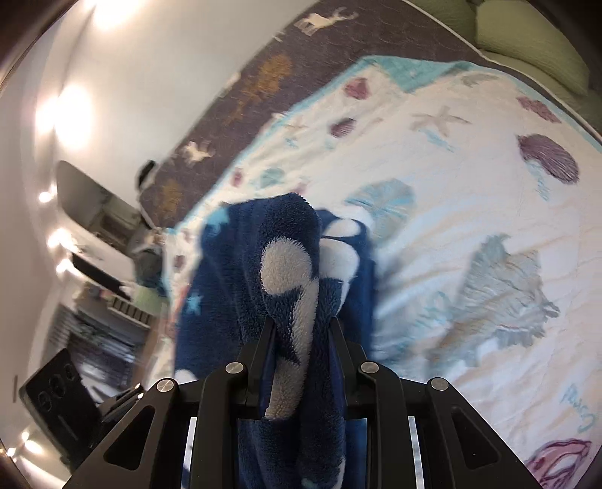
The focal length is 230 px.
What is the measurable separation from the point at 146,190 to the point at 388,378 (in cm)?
165.4

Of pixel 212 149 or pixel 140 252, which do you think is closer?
pixel 212 149

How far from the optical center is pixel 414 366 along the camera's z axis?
0.14m

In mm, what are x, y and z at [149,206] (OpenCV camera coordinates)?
(-1029, -393, 1274)

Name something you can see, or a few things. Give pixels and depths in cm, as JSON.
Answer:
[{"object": "white quilt", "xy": [470, 180], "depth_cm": 18.4}, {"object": "dark brown blanket", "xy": [263, 82], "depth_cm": 74.5}]

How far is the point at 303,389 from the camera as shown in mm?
92

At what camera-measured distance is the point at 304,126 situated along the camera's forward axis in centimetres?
63.5

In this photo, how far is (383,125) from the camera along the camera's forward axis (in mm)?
362

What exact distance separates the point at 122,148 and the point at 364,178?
1.76 meters

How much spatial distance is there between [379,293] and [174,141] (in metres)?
1.49

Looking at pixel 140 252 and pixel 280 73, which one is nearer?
pixel 280 73

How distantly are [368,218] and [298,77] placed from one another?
776 mm

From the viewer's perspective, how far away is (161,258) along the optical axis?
1.19 m

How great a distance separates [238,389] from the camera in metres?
0.07

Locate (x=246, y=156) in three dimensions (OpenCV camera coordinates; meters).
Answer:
(-0.214, -0.411, 0.793)

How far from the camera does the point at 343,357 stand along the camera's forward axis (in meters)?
0.08

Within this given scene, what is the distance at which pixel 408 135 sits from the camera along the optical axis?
0.29 meters
